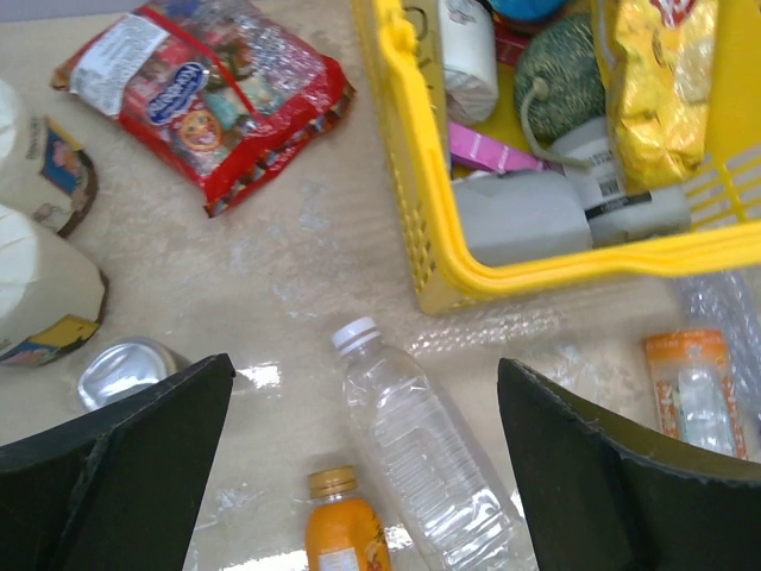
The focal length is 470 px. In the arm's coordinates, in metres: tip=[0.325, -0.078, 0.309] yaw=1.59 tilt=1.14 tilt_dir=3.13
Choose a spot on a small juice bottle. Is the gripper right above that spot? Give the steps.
Small juice bottle: pixel (345, 528)
Where the gripper would land: (350, 404)
Gap right in the picture: about -0.002 m
Gap up in the picture: about -0.093 m
Picture right, in the arm's axes = (cos(yaw), sin(yaw)) = (cos(1.59), sin(1.59)) = (-0.019, 1.000)
Picture up, in the arm's axes = (-sin(yaw), cos(yaw)) = (-1.000, -0.019)
Move = gap right * picture right + gap up * picture up = -0.002 * (-0.019, 1.000) + (-0.093) * (-1.000, -0.019) = (0.093, 0.000) m
Goal = tip + move = (0.325, -0.078) + (0.093, 0.000) = (0.418, -0.078) m
Distance to move = sqrt(0.093^2 + 0.000^2) = 0.093 m
Lined up (within 0.02 m)? 0.093 >= 0.02, so no
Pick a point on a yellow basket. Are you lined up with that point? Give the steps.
Yellow basket: pixel (725, 190)
Where the gripper would land: (350, 404)
Gap right in the picture: about 0.312 m
Gap up in the picture: about 0.176 m
Picture right, in the arm's axes = (cos(yaw), sin(yaw)) = (cos(1.59), sin(1.59)) = (-0.019, 1.000)
Picture up, in the arm's axes = (-sin(yaw), cos(yaw)) = (-1.000, -0.019)
Move = gap right * picture right + gap up * picture up = 0.312 * (-0.019, 1.000) + 0.176 * (-1.000, -0.019) = (-0.182, 0.309) m
Goal = tip + move = (0.325, -0.078) + (-0.182, 0.309) = (0.143, 0.231) m
Distance to move = sqrt((-0.182)^2 + 0.309^2) = 0.359 m
Lined up (within 0.02 m)? 0.359 >= 0.02, so no
